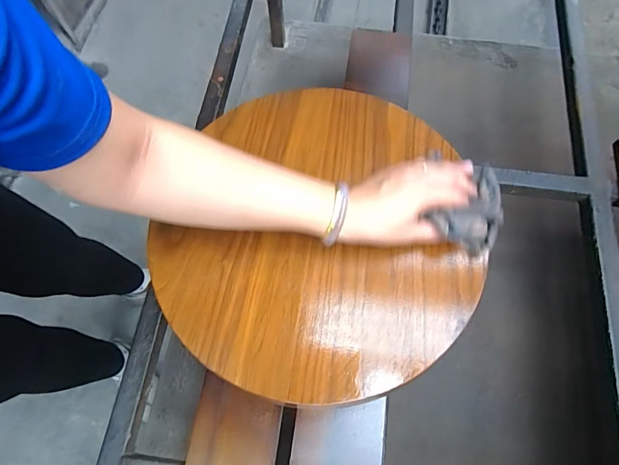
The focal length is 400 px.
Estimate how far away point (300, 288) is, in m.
0.481
